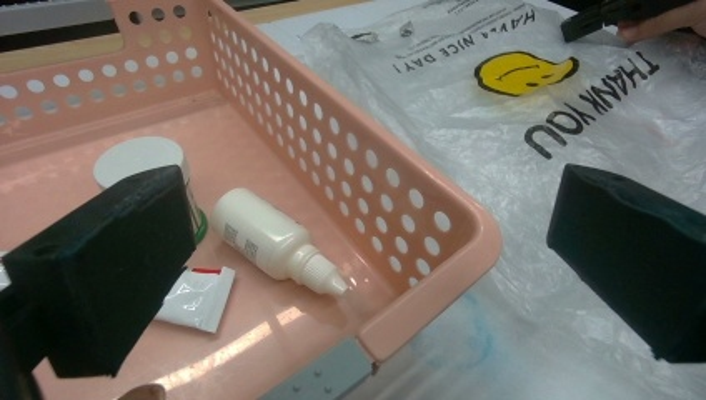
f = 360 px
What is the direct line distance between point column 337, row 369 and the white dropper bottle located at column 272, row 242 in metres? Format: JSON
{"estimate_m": 0.098}
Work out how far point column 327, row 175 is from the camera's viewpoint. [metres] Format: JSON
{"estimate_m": 0.208}
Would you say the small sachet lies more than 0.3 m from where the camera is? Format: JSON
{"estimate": false}
